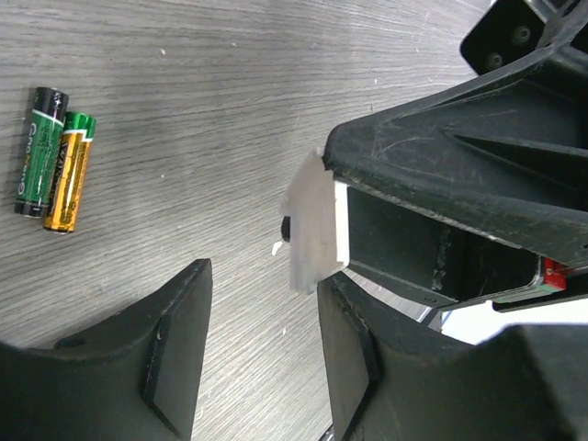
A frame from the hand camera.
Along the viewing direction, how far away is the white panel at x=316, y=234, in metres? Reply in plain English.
Measured from the camera, the white panel at x=316, y=234 is 0.119m away.

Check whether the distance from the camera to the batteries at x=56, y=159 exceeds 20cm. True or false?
False

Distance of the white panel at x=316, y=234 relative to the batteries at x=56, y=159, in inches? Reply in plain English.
The direct distance between the batteries at x=56, y=159 and the white panel at x=316, y=234 works out to 3.6in.

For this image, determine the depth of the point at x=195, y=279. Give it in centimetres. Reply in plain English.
Seen from the camera, the point at x=195, y=279 lies at a depth of 11.7cm.

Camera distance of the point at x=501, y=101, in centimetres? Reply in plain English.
From where the picture was taken, the point at x=501, y=101 is about 12.4cm away.

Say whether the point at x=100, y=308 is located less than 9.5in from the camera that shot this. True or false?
True

